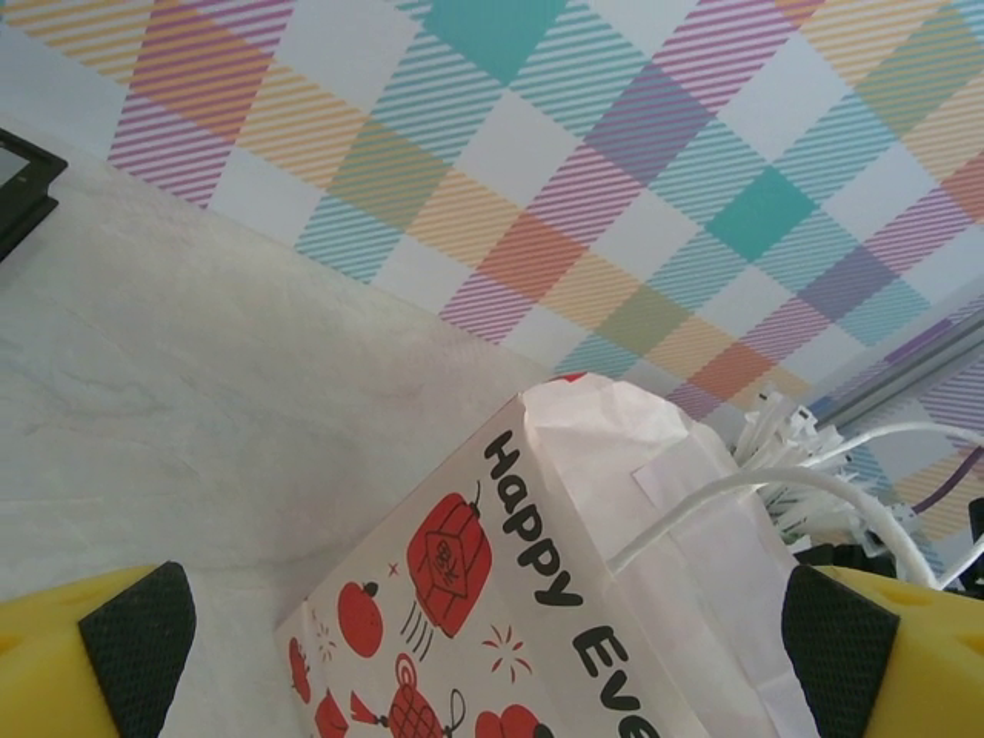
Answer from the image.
**Question:** How much farther forward along the gripper's axis is the bag at (483, 592) than the fingertips?
**Answer:** 4.2 inches

**Question:** With a tolerance of 2 inches, is the gripper pointed at the bag at (483, 592)?
**Answer:** No

